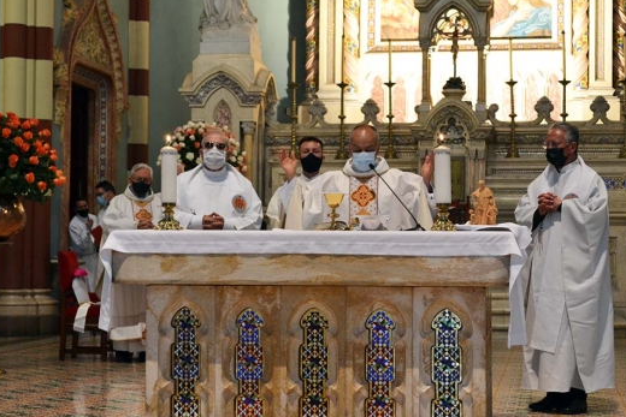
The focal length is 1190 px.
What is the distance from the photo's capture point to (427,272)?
19.8 feet

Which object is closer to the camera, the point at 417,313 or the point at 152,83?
the point at 417,313

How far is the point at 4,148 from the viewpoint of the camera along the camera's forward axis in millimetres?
9284

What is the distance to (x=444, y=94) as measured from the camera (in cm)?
1400

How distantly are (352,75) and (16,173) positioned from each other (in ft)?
28.1

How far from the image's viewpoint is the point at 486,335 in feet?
20.1

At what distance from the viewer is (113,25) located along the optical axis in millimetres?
14748

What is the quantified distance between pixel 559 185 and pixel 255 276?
8.18 ft

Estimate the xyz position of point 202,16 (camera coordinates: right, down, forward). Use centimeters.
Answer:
(-135, -236, 1459)

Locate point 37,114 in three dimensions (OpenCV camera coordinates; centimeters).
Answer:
(-292, -100, 1269)

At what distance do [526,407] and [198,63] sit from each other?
7.75m

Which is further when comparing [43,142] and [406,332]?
[43,142]

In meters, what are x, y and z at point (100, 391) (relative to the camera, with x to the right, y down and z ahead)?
(-1.49, 1.29, 8.39)

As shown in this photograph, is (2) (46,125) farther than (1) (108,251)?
Yes

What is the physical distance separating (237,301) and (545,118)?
8.53 meters

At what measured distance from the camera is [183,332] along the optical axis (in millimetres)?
6360

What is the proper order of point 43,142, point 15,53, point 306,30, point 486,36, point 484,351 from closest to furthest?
point 484,351
point 43,142
point 15,53
point 486,36
point 306,30

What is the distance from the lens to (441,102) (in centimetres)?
1363

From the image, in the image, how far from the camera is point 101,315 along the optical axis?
21.6 ft

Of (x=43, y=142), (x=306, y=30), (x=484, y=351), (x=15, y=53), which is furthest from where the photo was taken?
(x=306, y=30)

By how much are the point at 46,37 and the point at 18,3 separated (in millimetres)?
470

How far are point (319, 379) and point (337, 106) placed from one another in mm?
10991

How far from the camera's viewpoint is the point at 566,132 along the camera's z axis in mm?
7620
